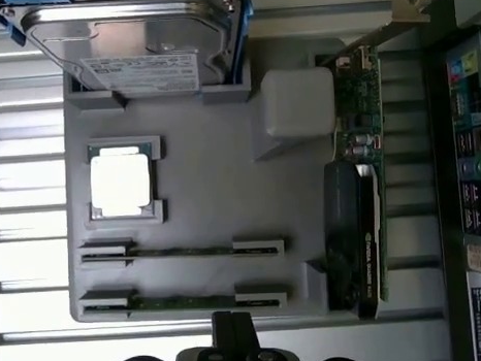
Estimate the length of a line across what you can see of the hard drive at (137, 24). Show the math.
Real size: about 10.9 cm
Opposite edges: (5, 25), (247, 24)
Size in pixels = sqrt((247 - 5)^2 + (25 - 24)^2) = 242 px
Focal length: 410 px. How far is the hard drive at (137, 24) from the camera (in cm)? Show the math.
Distance from the camera = focal length * real size / size in pixels = 410 * 10.9 / 242 = 18.5 cm
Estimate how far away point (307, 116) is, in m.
0.168
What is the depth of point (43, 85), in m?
0.322
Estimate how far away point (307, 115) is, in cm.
16.8
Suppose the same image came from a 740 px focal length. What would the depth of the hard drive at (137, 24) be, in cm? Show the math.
Distance from the camera = focal length * real size / size in pixels = 740 * 10.9 / 242 = 33.3 cm
